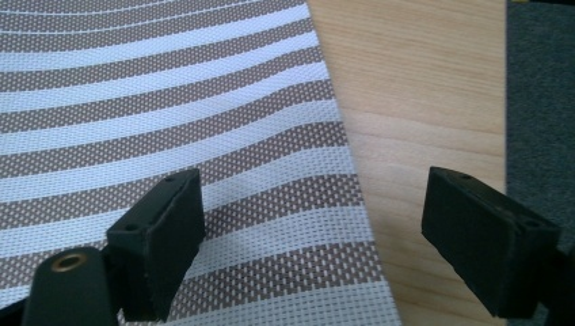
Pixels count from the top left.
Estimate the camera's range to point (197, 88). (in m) 0.146 m.
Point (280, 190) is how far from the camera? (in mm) 121 mm.
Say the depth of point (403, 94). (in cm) 14.3 cm.
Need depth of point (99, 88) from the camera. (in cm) 15.0 cm.
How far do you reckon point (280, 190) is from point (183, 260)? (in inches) 2.0 in.
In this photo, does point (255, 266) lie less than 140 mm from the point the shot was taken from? Yes.
